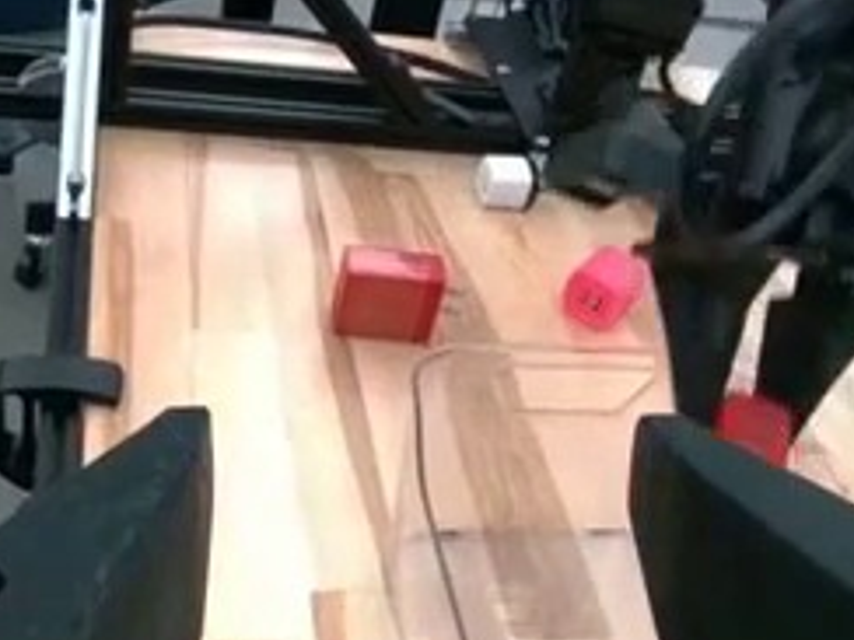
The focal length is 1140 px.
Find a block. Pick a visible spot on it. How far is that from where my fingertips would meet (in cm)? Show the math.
Where the fingertips would meet: pixel (434, 458), depth ≈ 10.9 cm
Block: pixel (393, 281), depth ≈ 62.2 cm
Forward = object depth - fingertip depth = 62.2 - 10.9 = 51.3 cm
Right of the fingertips ≈ 2.8 cm
Down from the fingertips ≈ -0.9 cm
Total distance = √(forward² + right² + down²) = √(51.3² + 2.8² + (-0.9)²) = 51.4 cm
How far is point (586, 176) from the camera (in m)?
0.415
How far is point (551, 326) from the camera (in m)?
0.681
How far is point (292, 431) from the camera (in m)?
0.574
